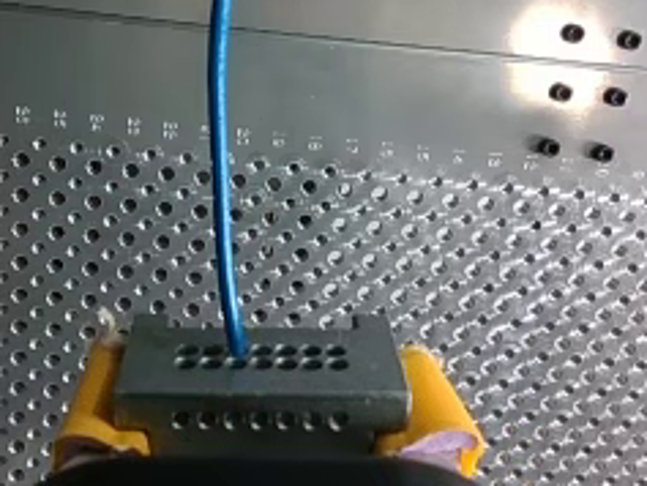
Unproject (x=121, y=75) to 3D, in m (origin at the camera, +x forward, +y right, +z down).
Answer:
(0.431, -0.108, -0.090)

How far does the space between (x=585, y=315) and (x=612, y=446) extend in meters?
0.09

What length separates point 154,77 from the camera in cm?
43.3

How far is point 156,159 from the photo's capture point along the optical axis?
1.464ft

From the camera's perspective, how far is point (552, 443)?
52.3 centimetres

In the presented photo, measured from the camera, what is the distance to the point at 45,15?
419mm

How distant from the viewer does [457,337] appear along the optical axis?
497 mm

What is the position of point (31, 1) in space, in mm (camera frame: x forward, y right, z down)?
(415, -151, -125)

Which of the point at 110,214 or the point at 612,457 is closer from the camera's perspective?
the point at 110,214

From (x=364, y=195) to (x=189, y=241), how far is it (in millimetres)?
102

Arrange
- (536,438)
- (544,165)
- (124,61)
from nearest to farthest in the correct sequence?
(124,61) < (544,165) < (536,438)

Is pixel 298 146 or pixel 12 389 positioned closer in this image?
pixel 298 146

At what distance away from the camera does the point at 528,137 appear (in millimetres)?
462

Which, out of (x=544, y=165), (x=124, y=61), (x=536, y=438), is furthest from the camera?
(x=536, y=438)

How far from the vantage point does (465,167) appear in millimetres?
464

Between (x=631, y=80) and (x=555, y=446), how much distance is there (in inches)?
8.84

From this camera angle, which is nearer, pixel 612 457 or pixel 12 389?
pixel 12 389

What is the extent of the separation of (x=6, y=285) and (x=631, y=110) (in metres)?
0.36

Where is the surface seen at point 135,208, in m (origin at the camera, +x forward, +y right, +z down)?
(0.455, -0.106, -0.019)

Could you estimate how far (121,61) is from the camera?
429 mm

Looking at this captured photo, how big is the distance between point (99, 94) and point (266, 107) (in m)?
0.09

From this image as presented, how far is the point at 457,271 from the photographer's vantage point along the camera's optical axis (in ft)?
1.58

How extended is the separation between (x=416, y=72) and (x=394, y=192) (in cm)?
6.6
